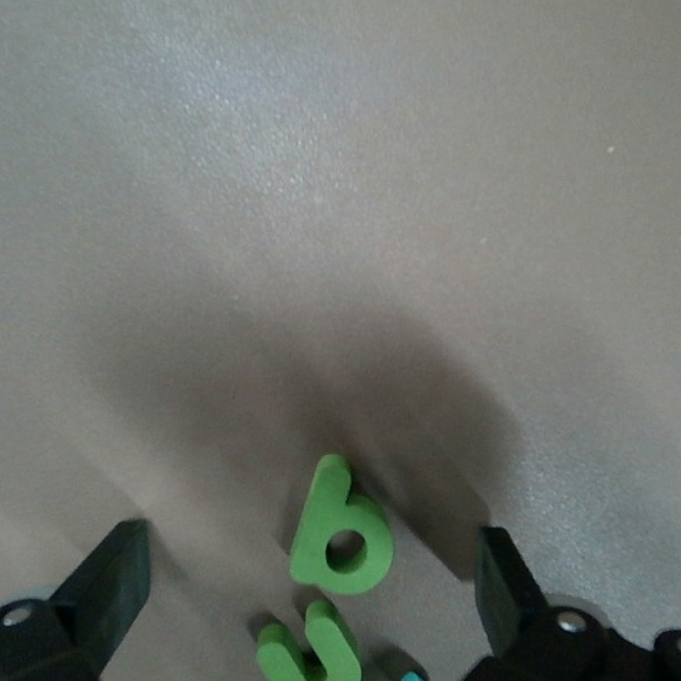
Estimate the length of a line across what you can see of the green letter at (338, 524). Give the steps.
True size ~ 2.5 cm
Edges: (301, 513), (393, 542)
Size in the image = sqrt((393 - 301)**2 + (542 - 513)**2) = 96 px
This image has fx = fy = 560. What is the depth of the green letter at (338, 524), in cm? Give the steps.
Depth = focal length * true size / size in the image = 560 * 2.5 / 96 = 14.6 cm
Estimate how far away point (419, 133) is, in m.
0.133
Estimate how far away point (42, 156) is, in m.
0.132
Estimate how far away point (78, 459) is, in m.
0.143
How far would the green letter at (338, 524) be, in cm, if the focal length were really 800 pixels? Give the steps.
Depth = focal length * true size / size in the image = 800 * 2.5 / 96 = 20.8 cm
